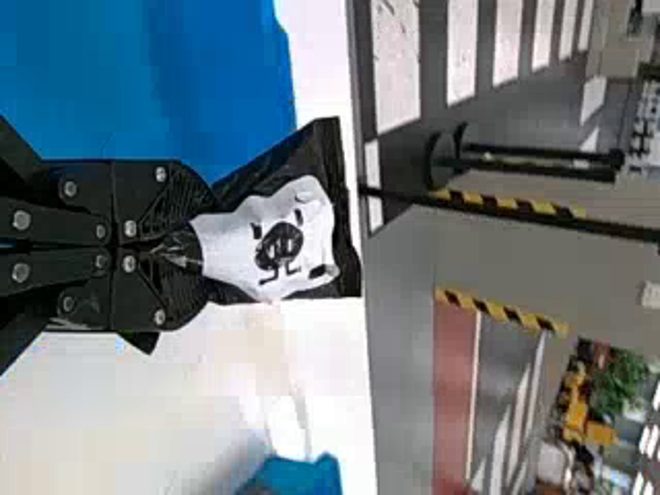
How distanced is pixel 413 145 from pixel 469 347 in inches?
84.35

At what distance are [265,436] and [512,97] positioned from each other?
345.3cm

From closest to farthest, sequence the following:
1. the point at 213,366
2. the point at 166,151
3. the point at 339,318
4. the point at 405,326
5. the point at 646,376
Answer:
the point at 166,151 < the point at 213,366 < the point at 339,318 < the point at 405,326 < the point at 646,376

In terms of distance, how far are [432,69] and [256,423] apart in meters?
2.124

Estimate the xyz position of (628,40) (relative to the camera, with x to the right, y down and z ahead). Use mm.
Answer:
(3920, -2735, 5593)

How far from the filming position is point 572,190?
7.649ft

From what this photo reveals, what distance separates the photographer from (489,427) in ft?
16.014

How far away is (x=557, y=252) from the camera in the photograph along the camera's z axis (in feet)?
7.289

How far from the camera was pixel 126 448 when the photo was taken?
372 mm

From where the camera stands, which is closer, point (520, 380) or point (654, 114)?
point (520, 380)

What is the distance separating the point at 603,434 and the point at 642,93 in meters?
7.025

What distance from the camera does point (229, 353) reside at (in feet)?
1.447

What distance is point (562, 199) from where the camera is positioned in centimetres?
226.2

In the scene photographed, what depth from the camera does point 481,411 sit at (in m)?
4.477

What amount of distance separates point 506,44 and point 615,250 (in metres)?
1.701

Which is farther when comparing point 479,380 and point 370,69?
point 479,380

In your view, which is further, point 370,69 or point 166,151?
point 370,69

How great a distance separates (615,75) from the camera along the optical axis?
5.493m

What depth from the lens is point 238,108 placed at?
34.3 cm

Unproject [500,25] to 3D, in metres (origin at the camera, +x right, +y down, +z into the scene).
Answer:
(1.106, -1.444, 2.819)

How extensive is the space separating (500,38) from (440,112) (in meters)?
0.951

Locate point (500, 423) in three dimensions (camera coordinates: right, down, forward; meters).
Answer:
(2.054, 2.134, 5.261)

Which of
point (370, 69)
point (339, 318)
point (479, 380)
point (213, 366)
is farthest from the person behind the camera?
point (479, 380)
